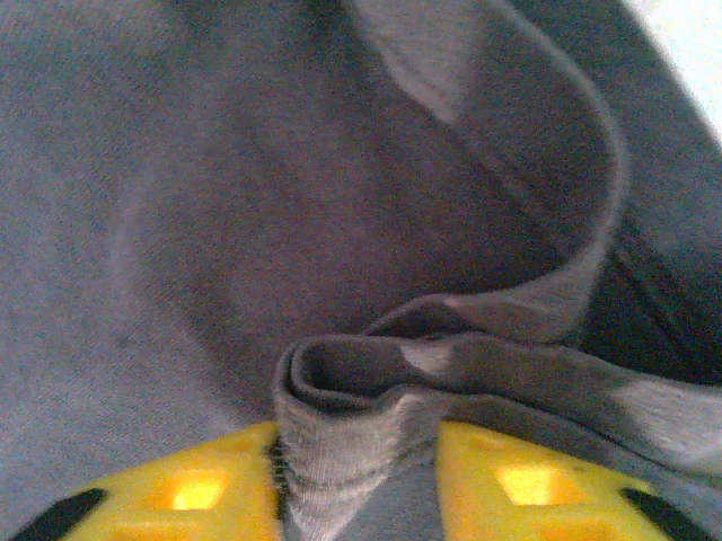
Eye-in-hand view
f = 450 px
how far away is pixel (553, 378) from the camera in this shot
Use cm. Roughly is fine. Leave out the unit.
Answer:
8
Out of pixel (458, 148) and pixel (109, 419), which is closer in?
Answer:
pixel (458, 148)
Check: the grey shirt @ (351, 395) nearer than 6 cm to camera?
Answer:
nope
What's the distance from my viewpoint to pixel (601, 452)? Use cm. Roughly is fine. Leave out the unit.
Answer:
8
I'd like to know the distance between the grey shirt @ (351, 395) and pixel (109, 419). Use cm. Roughly is fine. Leave out the unit.
Answer:
7
